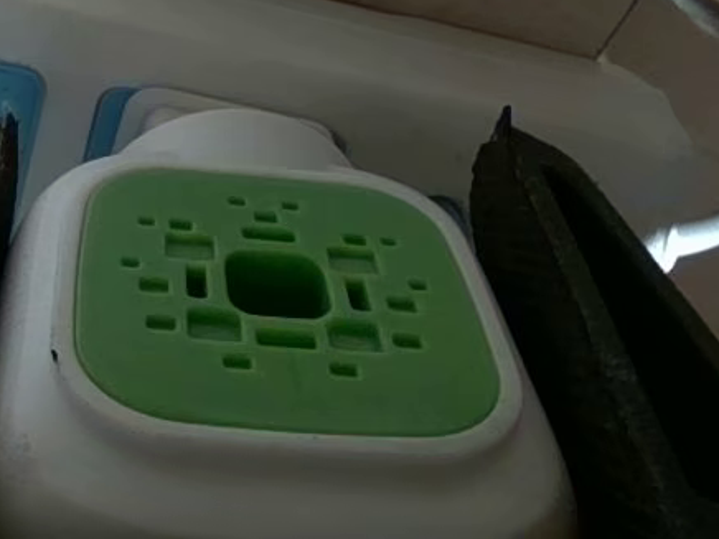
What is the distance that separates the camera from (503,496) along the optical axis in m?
0.081

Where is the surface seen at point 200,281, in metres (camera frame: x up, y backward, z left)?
(-0.001, -0.088, 0.013)

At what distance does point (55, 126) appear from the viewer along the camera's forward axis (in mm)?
150

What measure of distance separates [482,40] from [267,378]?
105 millimetres

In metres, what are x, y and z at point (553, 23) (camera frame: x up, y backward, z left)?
(0.039, -0.176, -0.030)

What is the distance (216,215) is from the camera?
3.65 inches

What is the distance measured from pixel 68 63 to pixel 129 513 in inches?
3.56

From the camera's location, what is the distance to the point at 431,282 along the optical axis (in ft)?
0.304

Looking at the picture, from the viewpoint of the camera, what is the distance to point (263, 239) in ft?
0.303

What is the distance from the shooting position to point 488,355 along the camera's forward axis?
8.8 centimetres

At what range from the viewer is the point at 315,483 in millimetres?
77

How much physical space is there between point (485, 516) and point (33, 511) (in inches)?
1.25

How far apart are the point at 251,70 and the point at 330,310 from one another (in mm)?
72

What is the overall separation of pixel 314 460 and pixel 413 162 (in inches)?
3.54

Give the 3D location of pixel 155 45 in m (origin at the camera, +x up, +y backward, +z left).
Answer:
(0.032, -0.147, 0.029)

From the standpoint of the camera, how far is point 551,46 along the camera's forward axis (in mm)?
178

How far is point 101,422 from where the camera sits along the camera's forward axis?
0.074 metres
